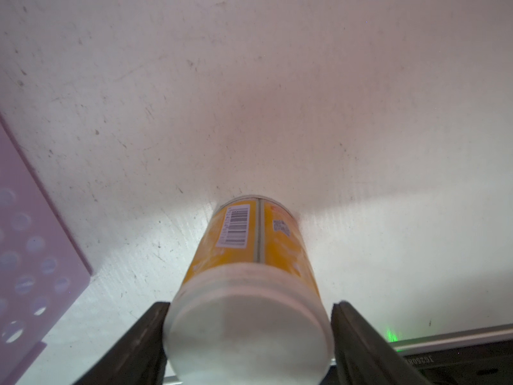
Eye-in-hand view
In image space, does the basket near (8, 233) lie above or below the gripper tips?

The basket near (8, 233) appears above the gripper tips in the image.

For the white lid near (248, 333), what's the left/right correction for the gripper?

Approximately 0.3 centimeters to the left.

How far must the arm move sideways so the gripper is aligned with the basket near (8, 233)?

Looks like 13.9 centimeters to the left.

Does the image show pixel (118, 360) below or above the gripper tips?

In the image, pixel (118, 360) is below the gripper tips.

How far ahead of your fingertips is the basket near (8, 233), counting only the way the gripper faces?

3.4 centimeters forward.

